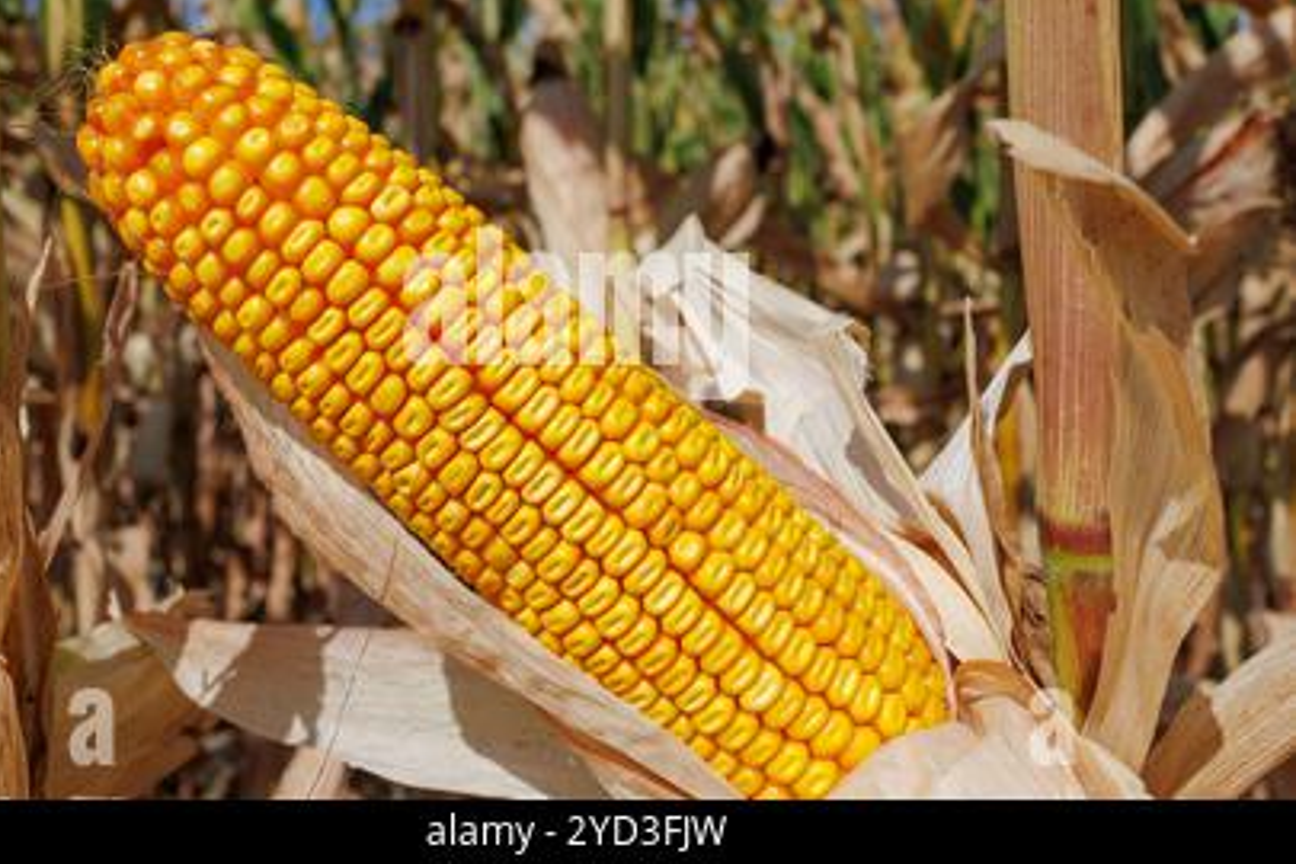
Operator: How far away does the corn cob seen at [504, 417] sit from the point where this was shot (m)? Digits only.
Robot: 0.428
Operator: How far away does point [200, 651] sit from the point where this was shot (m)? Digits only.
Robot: 0.459
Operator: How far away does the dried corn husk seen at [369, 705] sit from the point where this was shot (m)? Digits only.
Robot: 0.464
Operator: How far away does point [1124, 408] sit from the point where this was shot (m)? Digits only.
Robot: 0.393
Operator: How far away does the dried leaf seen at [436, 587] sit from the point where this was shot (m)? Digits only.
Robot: 0.425
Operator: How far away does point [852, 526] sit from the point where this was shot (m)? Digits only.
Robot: 0.458
